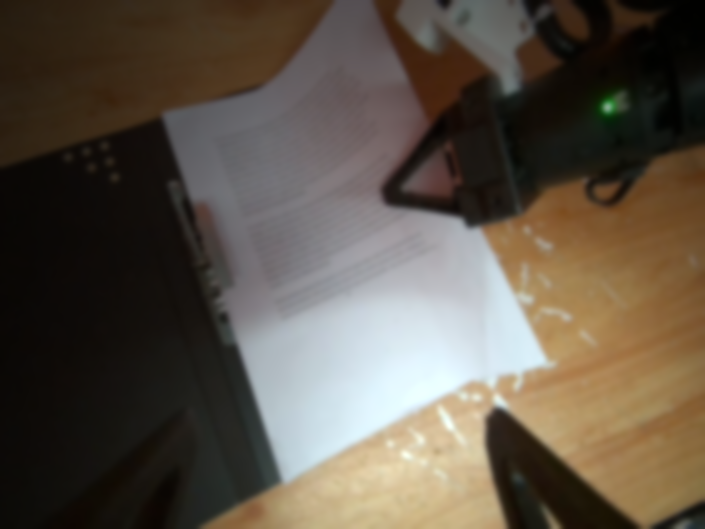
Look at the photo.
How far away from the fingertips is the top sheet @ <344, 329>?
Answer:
The gap is 16.0 centimeters.
